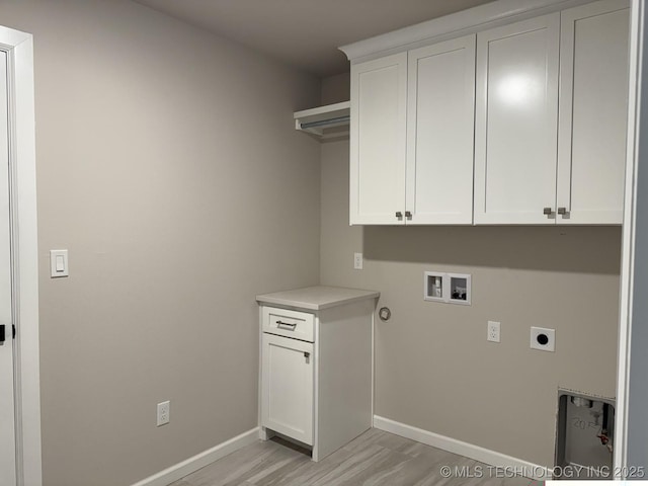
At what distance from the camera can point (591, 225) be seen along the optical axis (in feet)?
6.92

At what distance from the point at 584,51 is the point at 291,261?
81.2 inches

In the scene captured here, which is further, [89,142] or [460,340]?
[460,340]

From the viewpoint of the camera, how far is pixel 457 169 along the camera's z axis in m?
2.35

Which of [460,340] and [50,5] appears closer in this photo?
[50,5]

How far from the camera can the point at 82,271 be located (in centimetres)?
208

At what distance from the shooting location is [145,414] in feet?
7.70

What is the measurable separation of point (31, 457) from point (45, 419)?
0.50 ft

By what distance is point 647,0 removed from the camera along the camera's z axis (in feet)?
1.57

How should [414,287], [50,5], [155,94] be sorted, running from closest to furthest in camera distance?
[50,5], [155,94], [414,287]

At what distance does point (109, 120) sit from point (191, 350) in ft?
4.21

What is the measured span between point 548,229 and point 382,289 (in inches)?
43.8

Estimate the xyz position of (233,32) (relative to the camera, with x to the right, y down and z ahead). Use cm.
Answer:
(-52, -121, 262)

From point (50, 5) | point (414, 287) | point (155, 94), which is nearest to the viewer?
point (50, 5)

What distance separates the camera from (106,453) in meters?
2.19

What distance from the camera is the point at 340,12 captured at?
93.1 inches

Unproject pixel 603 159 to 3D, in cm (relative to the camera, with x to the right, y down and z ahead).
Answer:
(120, -36, 194)

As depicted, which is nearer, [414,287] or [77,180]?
[77,180]

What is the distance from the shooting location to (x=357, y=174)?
9.00ft

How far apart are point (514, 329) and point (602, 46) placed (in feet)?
4.75

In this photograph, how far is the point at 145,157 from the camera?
7.58ft

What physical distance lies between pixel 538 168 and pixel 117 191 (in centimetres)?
200

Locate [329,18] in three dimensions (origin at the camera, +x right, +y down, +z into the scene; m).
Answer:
(0.03, -1.21, 2.44)
